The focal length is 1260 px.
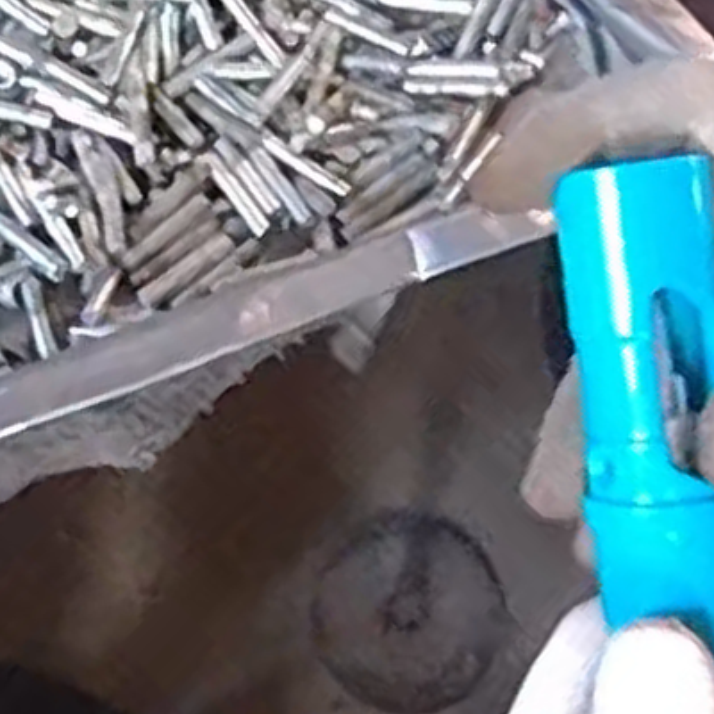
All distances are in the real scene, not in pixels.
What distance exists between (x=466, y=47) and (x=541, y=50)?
2.1 cm

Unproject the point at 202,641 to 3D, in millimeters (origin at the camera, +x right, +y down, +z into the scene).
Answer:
(-110, 202, 905)

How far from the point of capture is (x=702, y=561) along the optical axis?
0.23 m

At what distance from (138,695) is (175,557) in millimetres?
101

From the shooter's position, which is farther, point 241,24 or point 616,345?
point 241,24

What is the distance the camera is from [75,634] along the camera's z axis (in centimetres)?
86.7

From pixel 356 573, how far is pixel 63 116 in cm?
60.4

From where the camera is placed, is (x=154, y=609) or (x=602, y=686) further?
(x=154, y=609)

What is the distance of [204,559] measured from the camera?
3.072 feet

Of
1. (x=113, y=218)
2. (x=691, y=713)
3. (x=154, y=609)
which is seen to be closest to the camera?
(x=691, y=713)

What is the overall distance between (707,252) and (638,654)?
73mm

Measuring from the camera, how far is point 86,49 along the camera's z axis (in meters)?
0.34

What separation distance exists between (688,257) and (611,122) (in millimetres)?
28

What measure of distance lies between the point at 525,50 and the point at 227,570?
0.66 m

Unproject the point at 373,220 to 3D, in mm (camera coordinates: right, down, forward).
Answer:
(4, -35, 325)

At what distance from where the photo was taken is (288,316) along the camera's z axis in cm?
29.1

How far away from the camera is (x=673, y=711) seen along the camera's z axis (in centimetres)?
22.6

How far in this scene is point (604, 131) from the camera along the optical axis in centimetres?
23.4

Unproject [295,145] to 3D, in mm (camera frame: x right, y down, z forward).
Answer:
(-16, -55, 327)

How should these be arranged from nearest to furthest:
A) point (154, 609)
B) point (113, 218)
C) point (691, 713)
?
point (691, 713), point (113, 218), point (154, 609)

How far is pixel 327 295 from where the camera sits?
292 mm

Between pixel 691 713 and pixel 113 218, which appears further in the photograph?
pixel 113 218

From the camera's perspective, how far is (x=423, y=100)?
1.107ft
